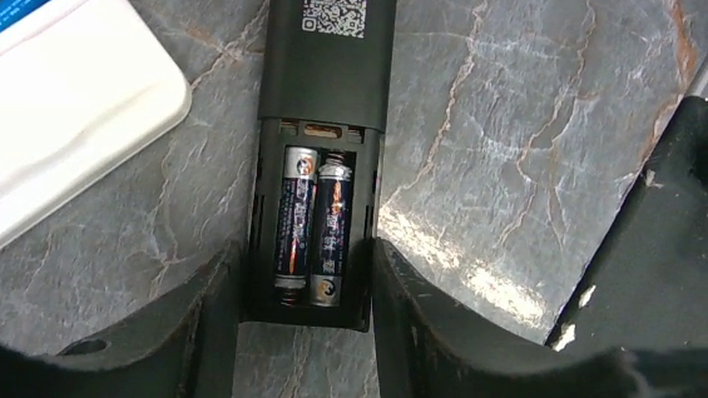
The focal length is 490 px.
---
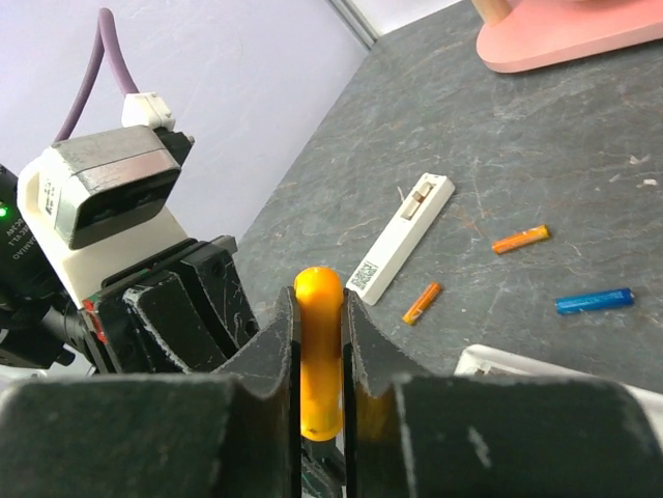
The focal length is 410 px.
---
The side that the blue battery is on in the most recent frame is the right.
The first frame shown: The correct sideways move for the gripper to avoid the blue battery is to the right.
